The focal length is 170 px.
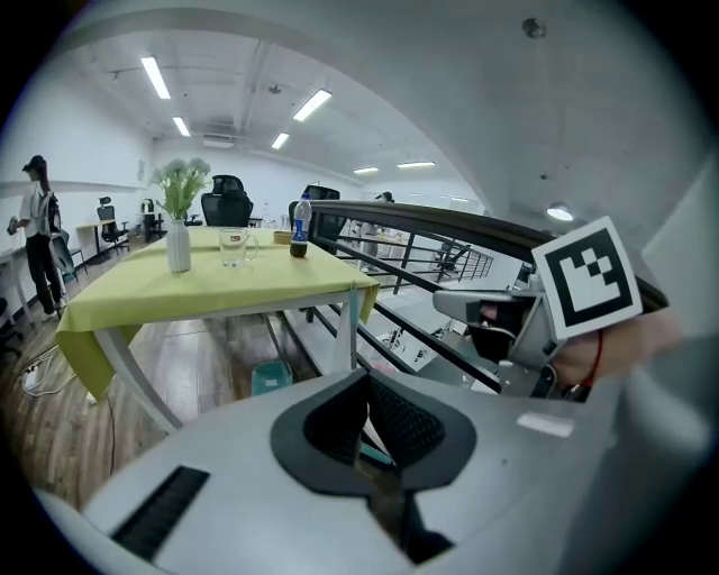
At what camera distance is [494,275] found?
541.2 cm

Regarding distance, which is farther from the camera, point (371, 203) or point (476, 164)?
point (476, 164)

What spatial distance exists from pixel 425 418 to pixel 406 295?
2351mm

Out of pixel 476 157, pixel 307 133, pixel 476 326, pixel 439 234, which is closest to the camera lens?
pixel 476 326

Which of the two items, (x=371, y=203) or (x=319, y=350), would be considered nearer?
(x=371, y=203)

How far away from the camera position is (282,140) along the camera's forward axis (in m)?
3.618

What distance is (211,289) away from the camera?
27.7cm

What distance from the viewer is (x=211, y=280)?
0.308 meters

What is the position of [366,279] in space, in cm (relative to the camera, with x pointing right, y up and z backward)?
(1.3, 2.5, -53.5)

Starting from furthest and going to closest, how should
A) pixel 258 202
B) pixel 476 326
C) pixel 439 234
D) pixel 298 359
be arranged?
1. pixel 258 202
2. pixel 298 359
3. pixel 439 234
4. pixel 476 326

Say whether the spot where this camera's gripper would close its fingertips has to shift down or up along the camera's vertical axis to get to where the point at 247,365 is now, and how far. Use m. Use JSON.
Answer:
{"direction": "down", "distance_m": 0.450}

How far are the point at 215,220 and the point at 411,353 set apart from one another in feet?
13.667

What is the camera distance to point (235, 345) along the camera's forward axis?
3.336 feet

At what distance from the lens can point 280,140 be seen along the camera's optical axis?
3591mm

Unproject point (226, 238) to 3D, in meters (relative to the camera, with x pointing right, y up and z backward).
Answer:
(-0.353, 0.125, -0.361)

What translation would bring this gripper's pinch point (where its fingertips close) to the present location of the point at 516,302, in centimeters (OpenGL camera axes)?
(12.0, 4.0, -0.2)

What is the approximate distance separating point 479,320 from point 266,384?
1096mm

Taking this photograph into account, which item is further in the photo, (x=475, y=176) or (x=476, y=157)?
(x=475, y=176)

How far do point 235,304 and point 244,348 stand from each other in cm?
101.0

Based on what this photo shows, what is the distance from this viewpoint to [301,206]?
548 millimetres

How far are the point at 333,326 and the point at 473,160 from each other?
3.011 meters

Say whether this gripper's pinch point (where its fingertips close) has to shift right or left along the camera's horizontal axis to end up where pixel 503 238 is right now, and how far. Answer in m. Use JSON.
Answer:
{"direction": "right", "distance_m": 0.335}

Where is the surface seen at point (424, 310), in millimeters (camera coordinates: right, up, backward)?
(981, -379, -2597)

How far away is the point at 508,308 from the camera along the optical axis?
0.118 meters

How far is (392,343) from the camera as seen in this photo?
13.741 ft

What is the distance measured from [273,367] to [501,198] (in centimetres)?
523.1

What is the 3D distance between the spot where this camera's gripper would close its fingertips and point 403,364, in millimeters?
613
